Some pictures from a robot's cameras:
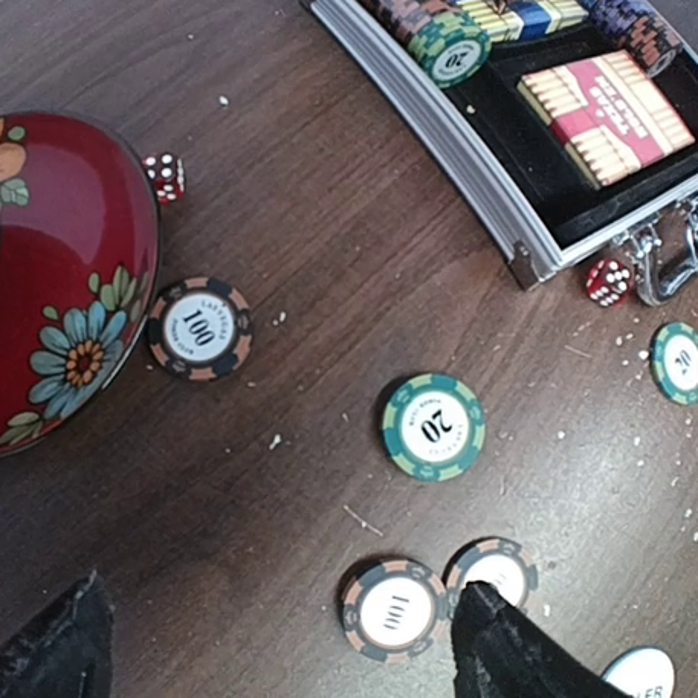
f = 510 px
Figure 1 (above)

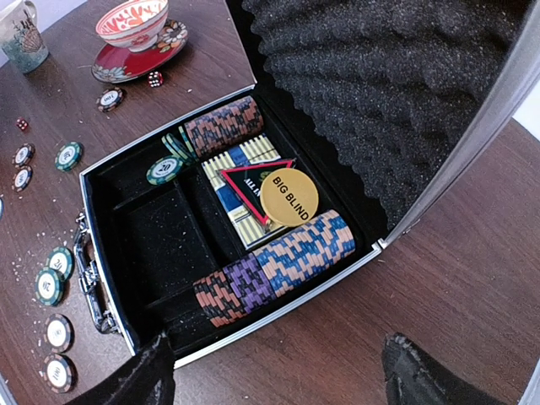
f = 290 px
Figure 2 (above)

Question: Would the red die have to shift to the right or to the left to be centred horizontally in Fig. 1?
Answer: left

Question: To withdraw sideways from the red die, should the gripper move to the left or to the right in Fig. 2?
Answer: right

